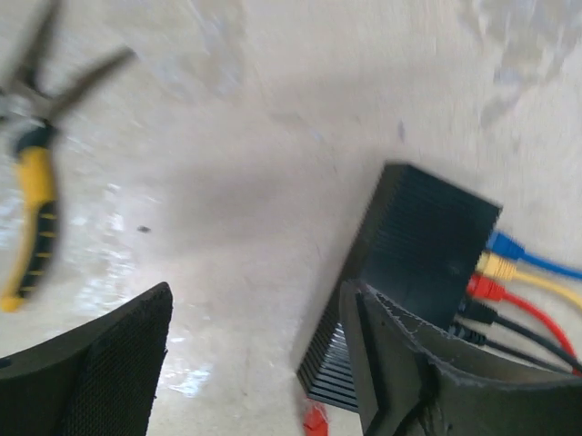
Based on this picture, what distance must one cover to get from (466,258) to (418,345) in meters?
0.153

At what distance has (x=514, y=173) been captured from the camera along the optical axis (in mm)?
251

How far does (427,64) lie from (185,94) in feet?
0.469

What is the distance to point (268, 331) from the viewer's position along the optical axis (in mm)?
233

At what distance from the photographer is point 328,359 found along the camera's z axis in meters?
0.212

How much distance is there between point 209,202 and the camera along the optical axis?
0.220m

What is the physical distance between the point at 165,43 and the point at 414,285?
0.619 ft

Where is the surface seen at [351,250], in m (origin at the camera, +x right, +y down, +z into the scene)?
(0.036, 0.019, 0.232)

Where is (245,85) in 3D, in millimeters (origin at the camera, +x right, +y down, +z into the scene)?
(-26, -73, 217)

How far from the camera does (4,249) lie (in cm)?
20.3

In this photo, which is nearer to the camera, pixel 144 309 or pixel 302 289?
pixel 144 309

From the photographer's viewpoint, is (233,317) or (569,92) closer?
(233,317)

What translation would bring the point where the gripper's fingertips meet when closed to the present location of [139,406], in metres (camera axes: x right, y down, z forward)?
(-0.033, 0.029, -0.037)

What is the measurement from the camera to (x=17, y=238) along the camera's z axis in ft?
0.669

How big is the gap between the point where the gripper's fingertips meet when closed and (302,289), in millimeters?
90

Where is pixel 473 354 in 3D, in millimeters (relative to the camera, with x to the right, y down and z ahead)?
(37, 28, 80)

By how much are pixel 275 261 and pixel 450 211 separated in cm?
10.2

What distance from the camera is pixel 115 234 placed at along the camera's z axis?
0.212 m

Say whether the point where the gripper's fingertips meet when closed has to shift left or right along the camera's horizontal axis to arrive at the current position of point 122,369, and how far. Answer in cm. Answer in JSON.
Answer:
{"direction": "left", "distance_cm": 3.3}

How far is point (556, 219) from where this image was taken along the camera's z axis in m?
0.260

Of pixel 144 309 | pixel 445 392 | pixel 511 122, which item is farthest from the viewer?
pixel 511 122

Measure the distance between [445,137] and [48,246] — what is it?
233mm

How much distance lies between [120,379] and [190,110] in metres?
0.153

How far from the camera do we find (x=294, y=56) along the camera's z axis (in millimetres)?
220

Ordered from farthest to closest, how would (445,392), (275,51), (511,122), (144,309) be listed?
(511,122), (275,51), (144,309), (445,392)

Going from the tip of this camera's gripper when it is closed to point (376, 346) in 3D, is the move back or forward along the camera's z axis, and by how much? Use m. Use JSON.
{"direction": "back", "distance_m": 0.030}
